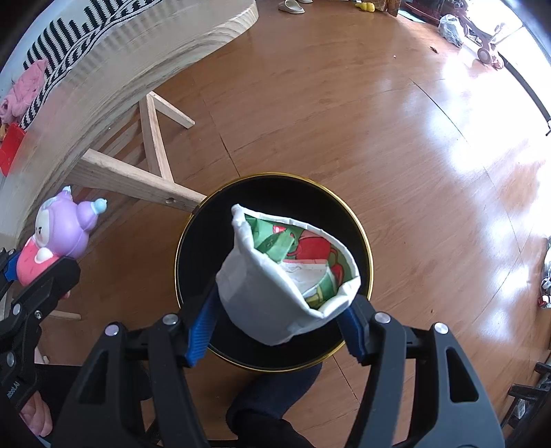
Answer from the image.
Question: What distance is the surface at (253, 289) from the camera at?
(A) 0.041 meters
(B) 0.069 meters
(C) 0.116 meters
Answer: B

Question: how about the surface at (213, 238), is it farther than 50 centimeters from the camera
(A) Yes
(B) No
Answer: B

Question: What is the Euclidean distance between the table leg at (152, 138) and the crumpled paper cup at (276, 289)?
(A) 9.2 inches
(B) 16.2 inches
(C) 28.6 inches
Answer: B

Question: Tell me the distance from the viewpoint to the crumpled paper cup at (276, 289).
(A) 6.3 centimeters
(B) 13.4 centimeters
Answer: A

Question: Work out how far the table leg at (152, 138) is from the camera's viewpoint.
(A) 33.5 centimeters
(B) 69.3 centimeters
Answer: A

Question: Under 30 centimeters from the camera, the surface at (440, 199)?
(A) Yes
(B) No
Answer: B

